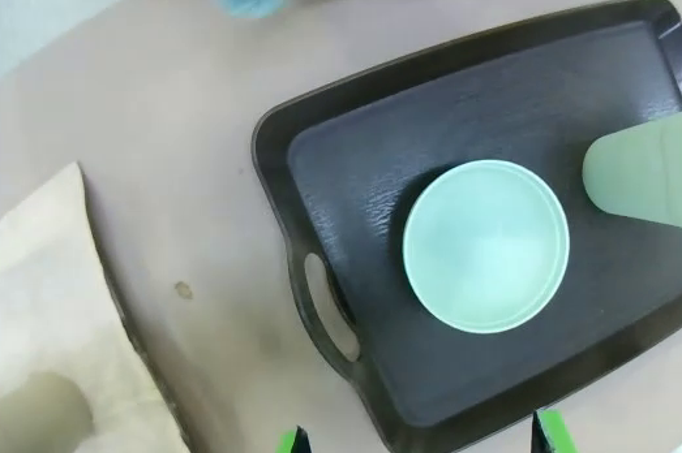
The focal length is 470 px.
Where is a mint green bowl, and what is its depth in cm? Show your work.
Pixel: (485, 234)
Endpoints: (486, 160), (486, 332)
Apparent size = 332 - 160 = 172 px
Physical size ~ 11.9 cm
Distance = focal length * physical size / apparent size = 470 * 11.9 / 172 = 32.5 cm
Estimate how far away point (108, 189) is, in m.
0.29
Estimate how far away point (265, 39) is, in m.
0.31
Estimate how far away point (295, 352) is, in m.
0.35
